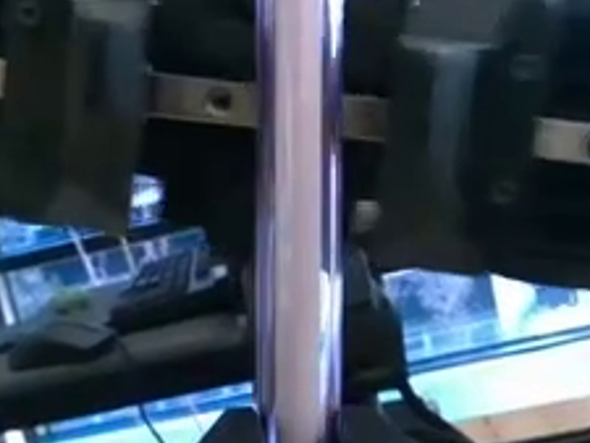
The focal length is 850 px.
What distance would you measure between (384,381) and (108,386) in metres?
0.408

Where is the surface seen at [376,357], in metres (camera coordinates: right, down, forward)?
(0.046, 0.079, 0.488)

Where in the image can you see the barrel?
(295, 394)

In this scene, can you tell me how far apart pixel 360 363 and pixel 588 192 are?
0.347 metres

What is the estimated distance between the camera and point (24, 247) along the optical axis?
3525mm

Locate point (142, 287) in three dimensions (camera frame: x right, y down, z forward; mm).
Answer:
(-188, 81, 1035)

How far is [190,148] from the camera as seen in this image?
17.0cm

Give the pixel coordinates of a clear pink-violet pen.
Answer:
[295,140]

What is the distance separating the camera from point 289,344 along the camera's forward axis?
10.3cm

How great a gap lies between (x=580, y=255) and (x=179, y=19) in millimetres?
88

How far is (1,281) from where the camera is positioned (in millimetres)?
3508

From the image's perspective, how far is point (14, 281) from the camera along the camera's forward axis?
138.58 inches

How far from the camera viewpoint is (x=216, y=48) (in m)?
0.171

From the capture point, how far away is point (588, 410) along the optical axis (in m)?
0.596

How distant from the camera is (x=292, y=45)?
0.334 ft
